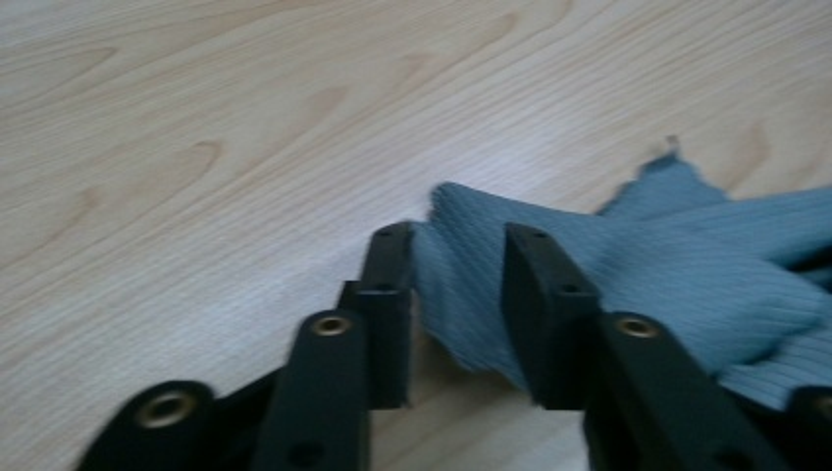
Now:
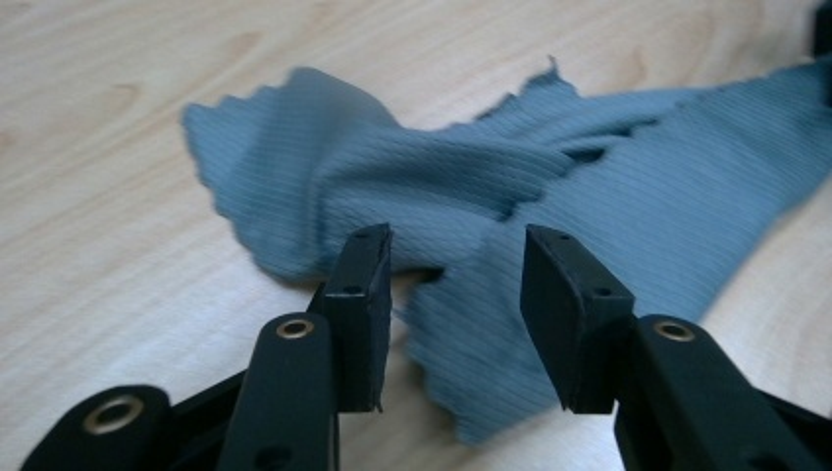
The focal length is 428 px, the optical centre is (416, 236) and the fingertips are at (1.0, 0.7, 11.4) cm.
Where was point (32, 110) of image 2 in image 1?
[114, 168]
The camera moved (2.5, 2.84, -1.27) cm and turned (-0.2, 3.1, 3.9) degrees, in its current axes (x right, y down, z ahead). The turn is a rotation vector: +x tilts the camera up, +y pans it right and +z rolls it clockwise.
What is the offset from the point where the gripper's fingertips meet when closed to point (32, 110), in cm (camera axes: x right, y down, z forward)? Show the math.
In image 1: (114, 168)
Lens distortion: small
Without the rotation = (114, 168) rotated by (0.2, -3.1, -3.9) degrees = (74, 186)
Parallax in y = 186 - 110 = 76 px
Pixels from centre = 186 - 236 = -50 px
Depth = (focal length × move down - pixels from centre × move ahead) / parallax = (428 × 2.84 - (-50) × (-1.27)) / 76 = (1215.52 - 63.5) / 76 = 1152.02 / 76 = 15.2 cm
Right of the camera ≈ -13.8 cm
Down from the camera ≈ -4.5 cm
Offset = (right, down, depth) - fingertips = (-13.8, -4.5, 15.2) - (1.0, 0.7, 11.4) = (-14.8, -5.2, 3.8) cm
If I closed now, would that point be between the fingertips? no
